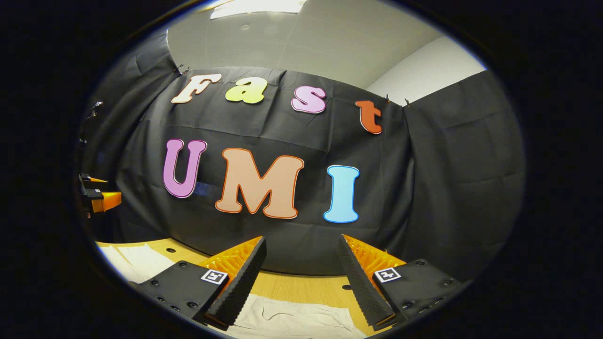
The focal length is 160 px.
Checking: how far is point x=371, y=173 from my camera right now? around 75.5 cm
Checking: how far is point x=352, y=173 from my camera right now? around 72.4 cm
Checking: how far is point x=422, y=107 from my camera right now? around 83.8 cm
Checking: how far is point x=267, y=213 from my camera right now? around 61.4 cm
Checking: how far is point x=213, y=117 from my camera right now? around 58.1 cm
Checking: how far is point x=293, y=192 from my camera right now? around 65.1 cm
